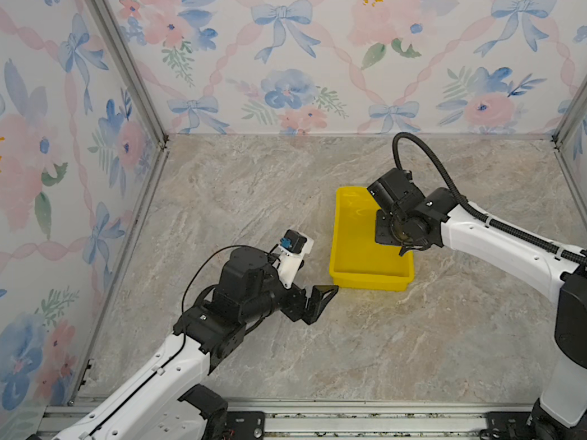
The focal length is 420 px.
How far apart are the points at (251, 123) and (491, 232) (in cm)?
84.2
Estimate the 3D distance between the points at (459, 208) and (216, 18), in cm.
72.7
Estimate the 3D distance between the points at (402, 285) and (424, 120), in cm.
52.1
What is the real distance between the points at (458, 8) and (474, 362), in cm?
77.2
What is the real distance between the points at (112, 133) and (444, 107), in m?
0.871
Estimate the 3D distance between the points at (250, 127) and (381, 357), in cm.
73.3
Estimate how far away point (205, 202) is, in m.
1.087
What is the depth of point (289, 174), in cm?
114.4
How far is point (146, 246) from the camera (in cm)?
100.4
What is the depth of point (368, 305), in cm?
91.1
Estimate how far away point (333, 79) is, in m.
1.114
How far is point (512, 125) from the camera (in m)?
1.237
